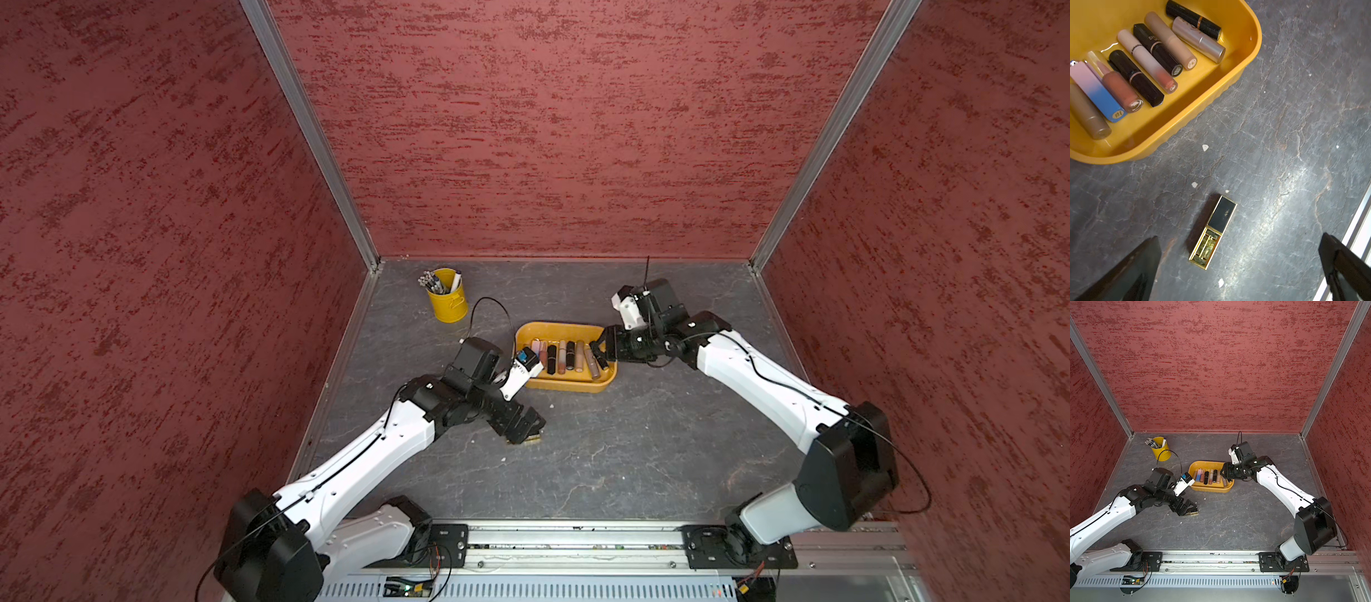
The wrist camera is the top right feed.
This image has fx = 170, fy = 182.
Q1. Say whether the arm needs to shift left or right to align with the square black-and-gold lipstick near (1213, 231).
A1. left

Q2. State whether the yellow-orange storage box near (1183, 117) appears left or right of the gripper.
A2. left

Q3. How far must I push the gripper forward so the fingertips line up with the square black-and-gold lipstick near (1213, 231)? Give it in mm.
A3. 73 mm

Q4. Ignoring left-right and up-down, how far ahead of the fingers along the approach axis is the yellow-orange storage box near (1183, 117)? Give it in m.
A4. 0.101 m

